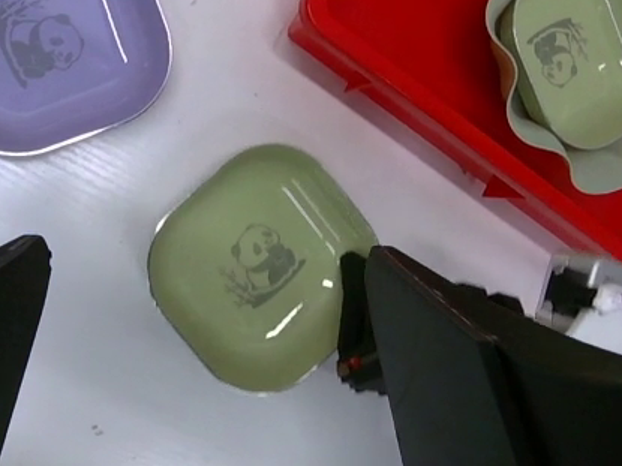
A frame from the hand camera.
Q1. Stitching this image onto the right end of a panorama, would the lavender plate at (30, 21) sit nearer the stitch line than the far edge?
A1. Yes

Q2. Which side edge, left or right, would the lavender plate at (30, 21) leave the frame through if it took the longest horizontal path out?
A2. Right

